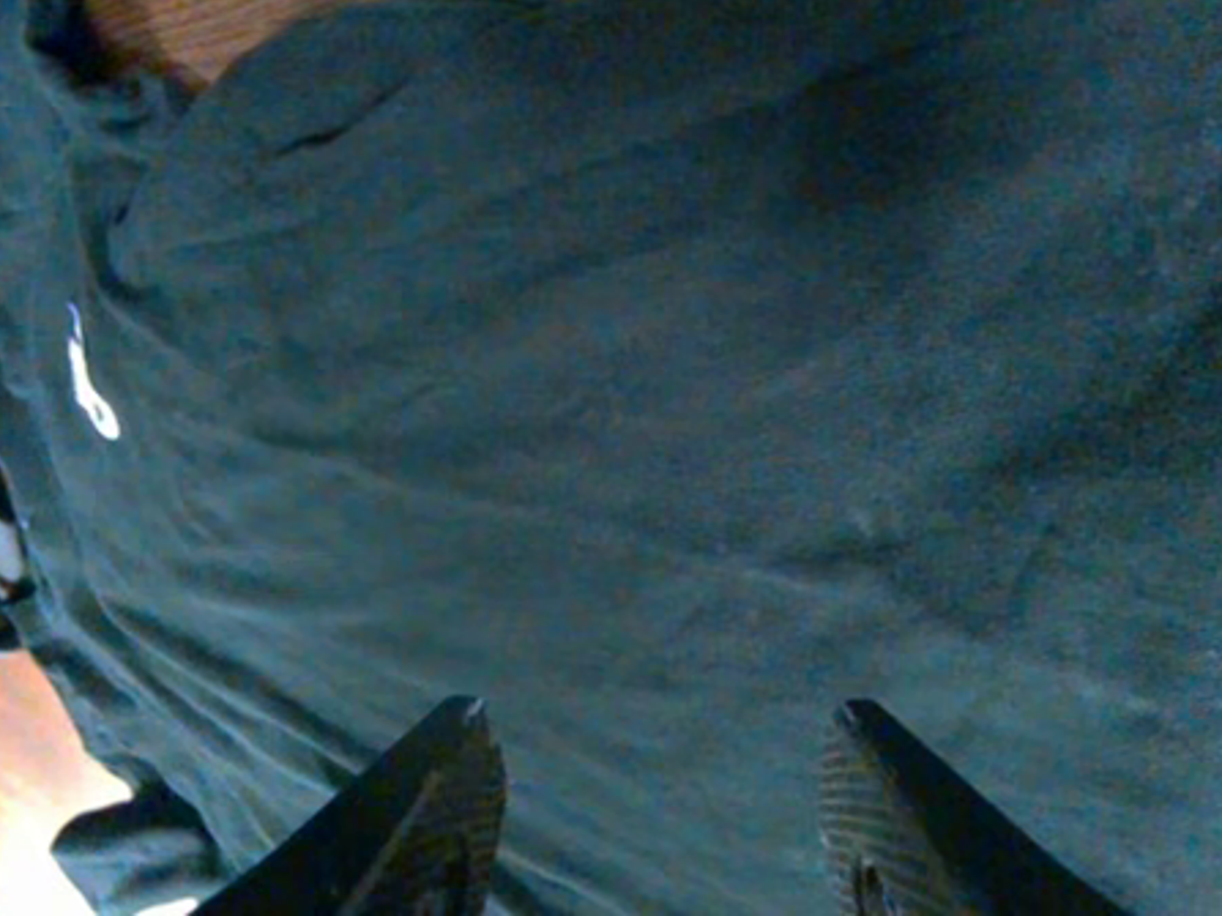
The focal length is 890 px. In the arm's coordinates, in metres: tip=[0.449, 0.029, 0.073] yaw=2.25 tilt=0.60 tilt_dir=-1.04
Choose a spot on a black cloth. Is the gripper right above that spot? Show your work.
Black cloth: pixel (783, 329)
Where the gripper would land: (911, 491)
Offset right in the image ≈ -0.027 m
Offset up in the image ≈ 0.026 m
Image right, in the arm's axes = (cos(yaw), sin(yaw)) = (cos(2.25), sin(2.25)) = (-0.628, 0.778)
Image up, in the arm's axes = (-sin(yaw), cos(yaw)) = (-0.778, -0.628)
Move = offset right × image right + offset up × image up = -0.027 × (-0.628, 0.778) + 0.026 × (-0.778, -0.628) = (-0.003, -0.037) m
New position = tip + move = (0.449, 0.029) + (-0.003, -0.037) = (0.446, -0.008) m
Distance to move = √((-0.003)² + (-0.037)²) = 0.037 m
Lined up (within 0.02 m)? 0.037 ≥ 0.02, so no
